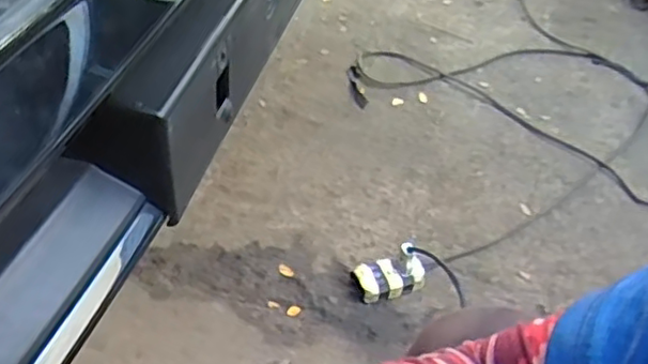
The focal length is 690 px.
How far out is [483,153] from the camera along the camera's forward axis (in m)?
1.10

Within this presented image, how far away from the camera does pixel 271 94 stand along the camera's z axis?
115.6cm

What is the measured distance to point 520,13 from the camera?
54.34 inches

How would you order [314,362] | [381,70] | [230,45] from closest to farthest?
[230,45], [314,362], [381,70]

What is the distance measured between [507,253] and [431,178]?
171 millimetres

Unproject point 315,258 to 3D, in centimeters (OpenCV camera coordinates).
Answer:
(-1.1, 10.2, 92.9)

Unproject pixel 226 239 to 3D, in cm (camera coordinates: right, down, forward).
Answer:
(-13.3, 7.8, 94.5)

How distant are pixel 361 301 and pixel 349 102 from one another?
1.320 feet

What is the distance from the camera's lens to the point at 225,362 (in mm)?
810

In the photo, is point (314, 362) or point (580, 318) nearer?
point (580, 318)

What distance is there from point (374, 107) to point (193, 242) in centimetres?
40.6

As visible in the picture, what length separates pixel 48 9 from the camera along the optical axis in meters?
0.27

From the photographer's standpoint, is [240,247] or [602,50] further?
[602,50]

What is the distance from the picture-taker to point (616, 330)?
255 millimetres

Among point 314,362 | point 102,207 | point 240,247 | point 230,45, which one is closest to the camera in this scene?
point 102,207

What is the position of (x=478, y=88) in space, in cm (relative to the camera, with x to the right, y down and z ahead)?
(26.8, -16.3, 120.6)

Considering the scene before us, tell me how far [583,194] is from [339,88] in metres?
0.43

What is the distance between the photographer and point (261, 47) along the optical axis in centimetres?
51.4

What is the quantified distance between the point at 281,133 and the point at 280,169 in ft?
0.26

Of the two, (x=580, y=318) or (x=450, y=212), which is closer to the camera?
(x=580, y=318)

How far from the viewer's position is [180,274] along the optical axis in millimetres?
892

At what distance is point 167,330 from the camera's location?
2.728 feet

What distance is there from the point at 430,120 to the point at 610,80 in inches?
14.05
